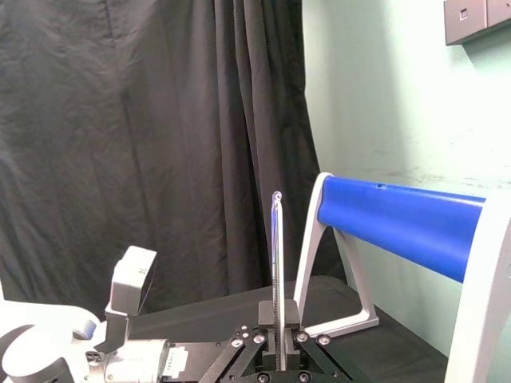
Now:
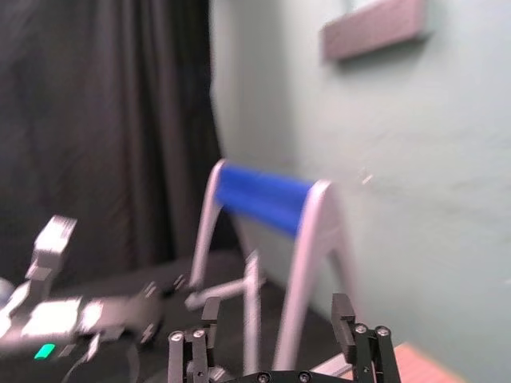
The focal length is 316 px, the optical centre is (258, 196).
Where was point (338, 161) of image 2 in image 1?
[468, 168]
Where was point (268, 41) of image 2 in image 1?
[367, 36]
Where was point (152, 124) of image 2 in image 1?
[243, 138]
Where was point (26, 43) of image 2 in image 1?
[132, 72]
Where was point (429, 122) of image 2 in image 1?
out of view
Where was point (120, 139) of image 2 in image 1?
[212, 155]
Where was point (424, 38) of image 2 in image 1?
out of view
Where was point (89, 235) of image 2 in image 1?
[184, 252]
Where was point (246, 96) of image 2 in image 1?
[341, 101]
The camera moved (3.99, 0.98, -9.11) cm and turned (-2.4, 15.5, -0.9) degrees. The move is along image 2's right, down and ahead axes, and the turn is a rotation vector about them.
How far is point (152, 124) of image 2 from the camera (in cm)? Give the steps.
Match in image 1: (243, 138)
Lens distortion: small
Corrected for the turn = (243, 138) rotated by (2.4, -15.5, 0.9) degrees = (155, 120)
Disparity in y = 120 - 124 = -4 px, too small to triangulate
Depth by eye ≈ 105.3 cm
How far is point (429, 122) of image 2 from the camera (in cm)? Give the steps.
Match in image 1: out of view, so can't triangulate
Depth by eye ≈ 61.4 cm
